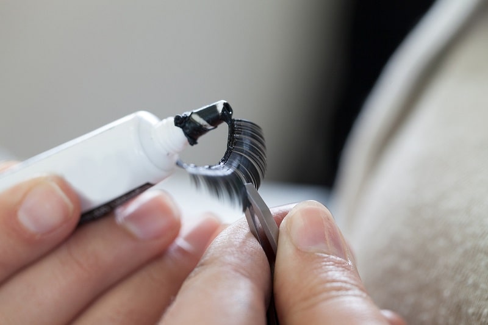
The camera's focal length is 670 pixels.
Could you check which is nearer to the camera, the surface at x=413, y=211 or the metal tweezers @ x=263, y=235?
the metal tweezers @ x=263, y=235
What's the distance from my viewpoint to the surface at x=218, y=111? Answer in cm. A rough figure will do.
approximately 18 cm
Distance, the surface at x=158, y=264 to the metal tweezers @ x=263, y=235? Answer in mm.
approximately 56 mm
